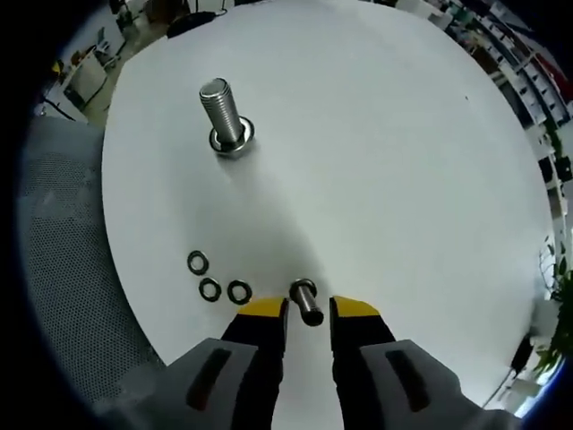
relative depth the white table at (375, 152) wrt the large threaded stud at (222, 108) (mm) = 62
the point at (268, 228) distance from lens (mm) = 137
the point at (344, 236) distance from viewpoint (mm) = 141
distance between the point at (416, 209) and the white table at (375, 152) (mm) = 65
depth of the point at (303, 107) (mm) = 159
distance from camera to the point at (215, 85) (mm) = 82
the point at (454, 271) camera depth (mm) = 145
